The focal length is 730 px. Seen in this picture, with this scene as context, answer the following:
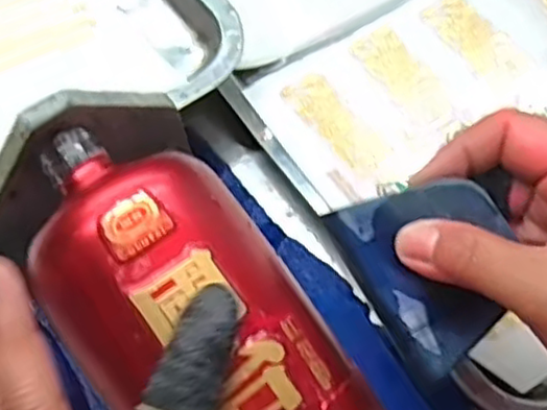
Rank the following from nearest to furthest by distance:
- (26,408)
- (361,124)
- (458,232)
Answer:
(26,408) < (458,232) < (361,124)

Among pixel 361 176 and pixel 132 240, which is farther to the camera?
pixel 361 176

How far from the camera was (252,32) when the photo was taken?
0.435 m

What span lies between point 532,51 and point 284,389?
0.273 meters

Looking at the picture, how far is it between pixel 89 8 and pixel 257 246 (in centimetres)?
19.3

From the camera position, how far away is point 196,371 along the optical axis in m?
0.216

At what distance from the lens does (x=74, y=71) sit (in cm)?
36.9

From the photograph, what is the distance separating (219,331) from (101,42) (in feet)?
0.691

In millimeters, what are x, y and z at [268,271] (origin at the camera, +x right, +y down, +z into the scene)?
(-2, 24, 266)

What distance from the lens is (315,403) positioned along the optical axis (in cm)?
24.3

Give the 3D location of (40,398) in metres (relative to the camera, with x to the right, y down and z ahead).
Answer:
(-0.070, 0.058, 0.216)

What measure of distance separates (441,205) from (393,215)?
18 millimetres

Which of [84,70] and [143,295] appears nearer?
[143,295]

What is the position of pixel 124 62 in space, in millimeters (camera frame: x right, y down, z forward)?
(-75, -72, 368)

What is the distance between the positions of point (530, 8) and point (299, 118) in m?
0.153

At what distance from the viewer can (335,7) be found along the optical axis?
1.457 feet

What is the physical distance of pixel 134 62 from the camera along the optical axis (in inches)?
14.51

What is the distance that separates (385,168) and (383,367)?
121 millimetres

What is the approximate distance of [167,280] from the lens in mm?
239

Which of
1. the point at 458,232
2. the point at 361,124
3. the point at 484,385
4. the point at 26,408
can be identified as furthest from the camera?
the point at 361,124

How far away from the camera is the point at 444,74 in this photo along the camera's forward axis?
1.367 ft

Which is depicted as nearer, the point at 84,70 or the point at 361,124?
the point at 84,70

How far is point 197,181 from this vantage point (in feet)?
0.893
